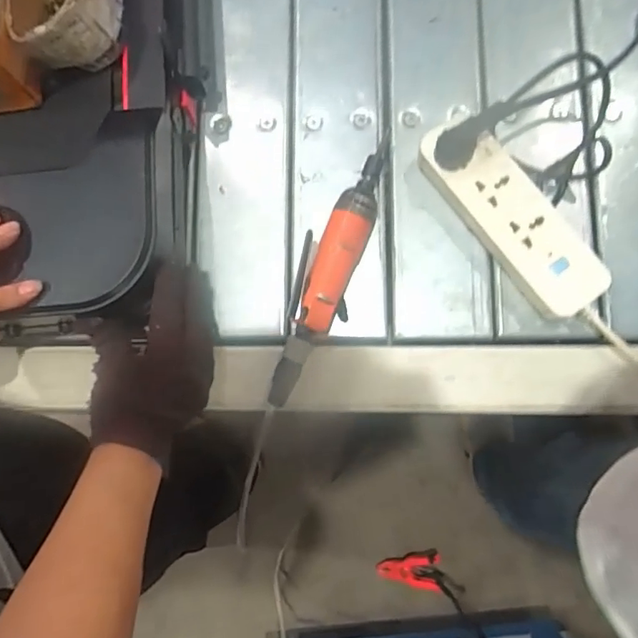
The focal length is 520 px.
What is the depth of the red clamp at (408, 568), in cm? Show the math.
Opposite edges: (376, 564), (438, 564)
Physical size parallel to the image plane: about 13.3 cm
Size in the image = 438 - 376 = 62 px
Depth = focal length * physical size / size in the image = 520 * 13.3 / 62 = 111.5 cm
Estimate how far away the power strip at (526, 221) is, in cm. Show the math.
Opposite edges: (434, 128), (587, 307)
Physical size parallel to the image plane: about 22.6 cm
Size in the image = sqrt((587 - 434)^2 + (307 - 128)^2) = 235 px
Depth = focal length * physical size / size in the image = 520 * 22.6 / 235 = 50.0 cm
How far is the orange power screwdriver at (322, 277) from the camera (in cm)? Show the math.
Opposite edges: (386, 139), (268, 408)
Physical size parallel to the image plane: about 28.0 cm
Size in the image = sqrt((386 - 268)^2 + (408 - 139)^2) = 294 px
Depth = focal length * physical size / size in the image = 520 * 28.0 / 294 = 49.5 cm
